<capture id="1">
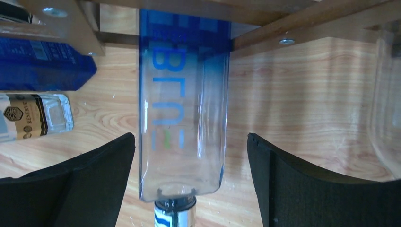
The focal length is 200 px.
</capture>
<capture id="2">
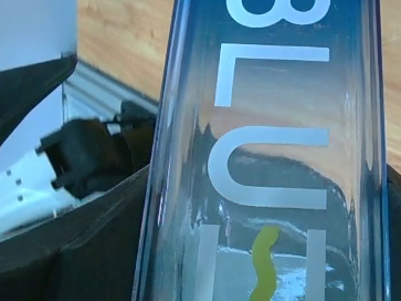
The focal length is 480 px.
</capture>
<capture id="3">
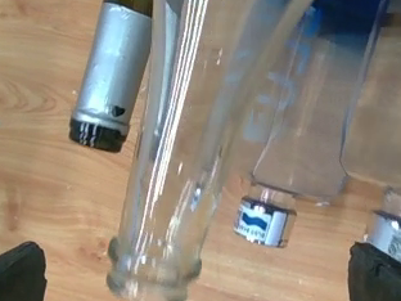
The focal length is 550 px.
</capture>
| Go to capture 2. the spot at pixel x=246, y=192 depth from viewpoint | 11.5 cm |
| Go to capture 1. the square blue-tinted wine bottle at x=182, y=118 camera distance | 13.0 cm |
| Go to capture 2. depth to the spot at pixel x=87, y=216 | 10.4 cm |
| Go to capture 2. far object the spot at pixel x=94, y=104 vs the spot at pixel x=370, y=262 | the spot at pixel x=94, y=104 |
